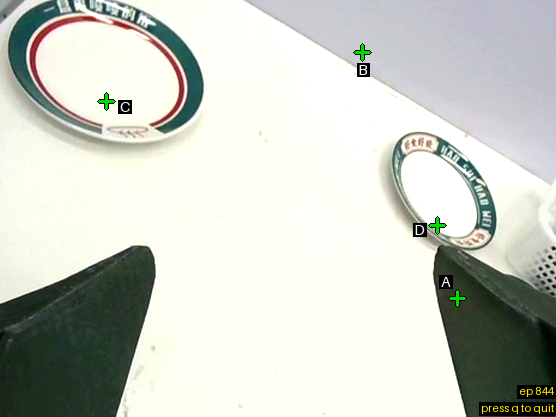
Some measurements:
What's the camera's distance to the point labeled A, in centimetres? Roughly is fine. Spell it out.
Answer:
thirteen centimetres
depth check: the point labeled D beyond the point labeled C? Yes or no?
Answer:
yes
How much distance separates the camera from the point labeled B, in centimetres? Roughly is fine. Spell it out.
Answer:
seventy-two centimetres
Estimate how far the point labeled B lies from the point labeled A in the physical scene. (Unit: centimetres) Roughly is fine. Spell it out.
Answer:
sixty-six centimetres
